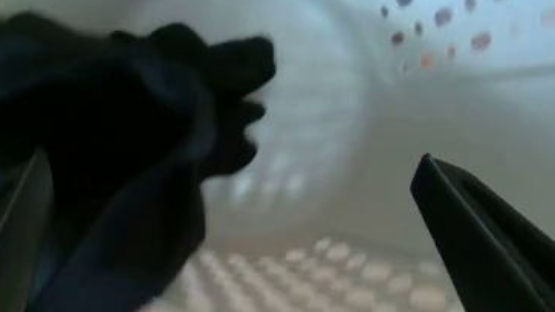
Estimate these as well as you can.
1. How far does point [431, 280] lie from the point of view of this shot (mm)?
369 mm
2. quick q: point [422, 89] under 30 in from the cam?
Yes
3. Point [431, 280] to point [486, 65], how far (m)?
0.197 m
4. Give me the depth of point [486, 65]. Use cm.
45.7 cm
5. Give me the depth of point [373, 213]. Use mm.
500 mm
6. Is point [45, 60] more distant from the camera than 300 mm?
No
